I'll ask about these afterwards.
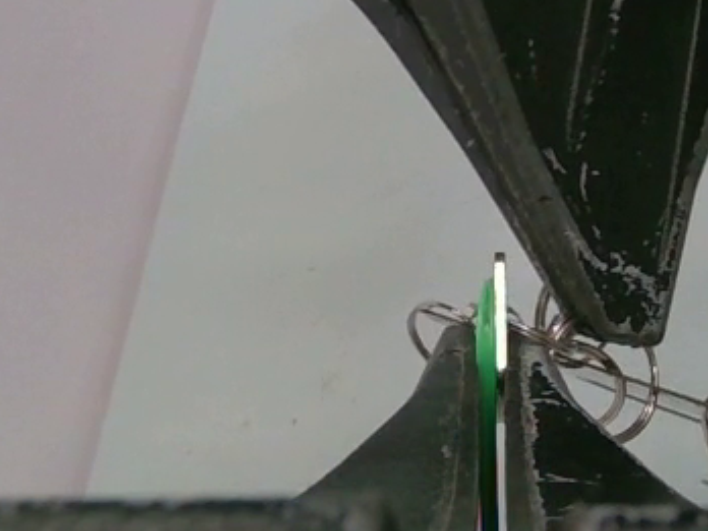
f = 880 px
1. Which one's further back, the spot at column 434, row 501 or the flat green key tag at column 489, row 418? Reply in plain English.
When the spot at column 434, row 501 and the flat green key tag at column 489, row 418 are compared by camera distance, the farther is the flat green key tag at column 489, row 418.
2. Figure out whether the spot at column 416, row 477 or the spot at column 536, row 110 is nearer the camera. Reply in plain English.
When the spot at column 536, row 110 and the spot at column 416, row 477 are compared by distance to the camera, the closer is the spot at column 416, row 477.
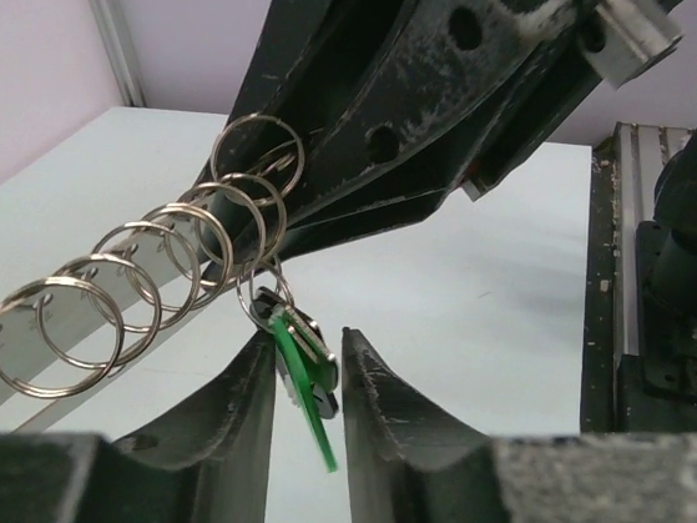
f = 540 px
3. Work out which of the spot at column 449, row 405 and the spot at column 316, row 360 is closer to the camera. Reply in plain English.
Of the spot at column 316, row 360 and the spot at column 449, row 405, the one nearer the lens is the spot at column 316, row 360.
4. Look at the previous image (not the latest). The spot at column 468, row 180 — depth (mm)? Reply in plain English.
The camera is separated from the spot at column 468, row 180 by 526 millimetres.
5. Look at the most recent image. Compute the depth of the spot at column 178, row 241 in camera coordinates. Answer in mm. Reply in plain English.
Looking through the camera, the spot at column 178, row 241 is about 109 millimetres away.
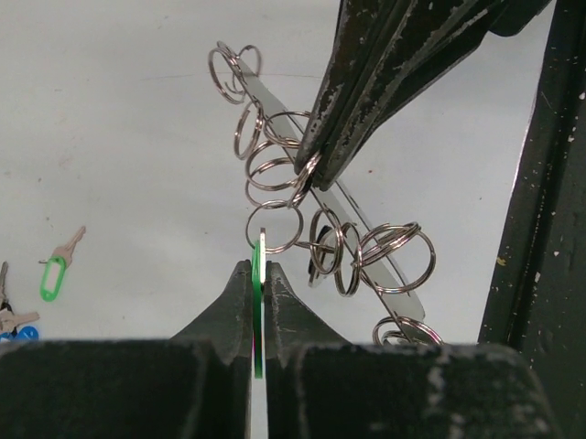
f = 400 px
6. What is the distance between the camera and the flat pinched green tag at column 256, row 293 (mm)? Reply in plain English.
The image puts the flat pinched green tag at column 256, row 293 at a depth of 108 millimetres.
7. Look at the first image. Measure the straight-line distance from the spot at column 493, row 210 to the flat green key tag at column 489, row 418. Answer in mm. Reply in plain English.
distance from the spot at column 493, row 210 to the flat green key tag at column 489, row 418 is roughly 408 millimetres
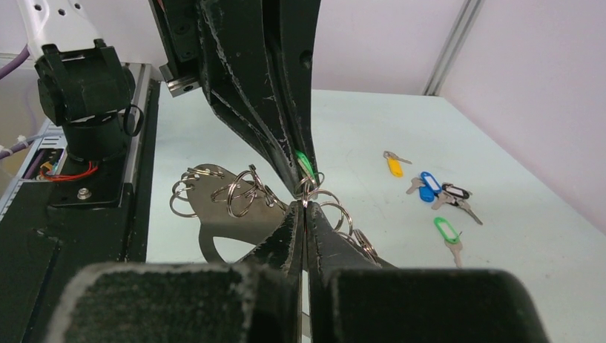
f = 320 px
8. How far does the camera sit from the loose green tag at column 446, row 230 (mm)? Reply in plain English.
The distance between the camera and the loose green tag at column 446, row 230 comes out to 457 millimetres.
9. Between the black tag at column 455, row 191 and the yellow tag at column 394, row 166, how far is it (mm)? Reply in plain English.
The actual distance between the yellow tag at column 394, row 166 and the black tag at column 455, row 191 is close to 109 millimetres.
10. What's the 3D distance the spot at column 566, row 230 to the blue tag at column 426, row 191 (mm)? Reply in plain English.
The real-world distance between the spot at column 566, row 230 and the blue tag at column 426, row 191 is approximately 241 millimetres.
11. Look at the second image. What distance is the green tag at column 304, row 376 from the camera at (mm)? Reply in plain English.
The distance between the lens and the green tag at column 304, row 376 is 127 millimetres.
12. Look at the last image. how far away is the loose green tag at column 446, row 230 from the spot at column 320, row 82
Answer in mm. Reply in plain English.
Between the spot at column 320, row 82 and the loose green tag at column 446, row 230, the distance is 492 millimetres.
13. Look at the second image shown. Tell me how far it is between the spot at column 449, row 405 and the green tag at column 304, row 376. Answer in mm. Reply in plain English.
distance from the spot at column 449, row 405 to the green tag at column 304, row 376 is roughly 281 millimetres
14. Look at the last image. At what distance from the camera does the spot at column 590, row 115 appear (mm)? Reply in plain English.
The spot at column 590, row 115 lies at roughly 544 millimetres from the camera.
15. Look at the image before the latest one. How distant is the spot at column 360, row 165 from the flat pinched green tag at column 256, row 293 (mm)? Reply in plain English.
Going straight from the flat pinched green tag at column 256, row 293 to the spot at column 360, row 165 covers 244 millimetres.
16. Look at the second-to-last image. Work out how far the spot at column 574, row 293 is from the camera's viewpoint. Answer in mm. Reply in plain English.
Judging by eye, the spot at column 574, row 293 is 283 millimetres from the camera.
